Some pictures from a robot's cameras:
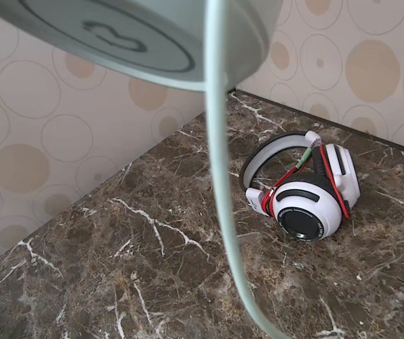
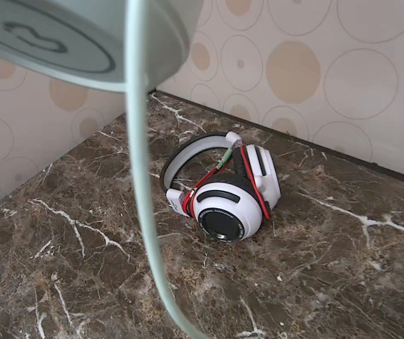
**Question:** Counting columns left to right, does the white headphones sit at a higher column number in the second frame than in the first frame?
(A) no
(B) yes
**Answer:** A

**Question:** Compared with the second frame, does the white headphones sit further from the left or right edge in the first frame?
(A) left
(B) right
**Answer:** A

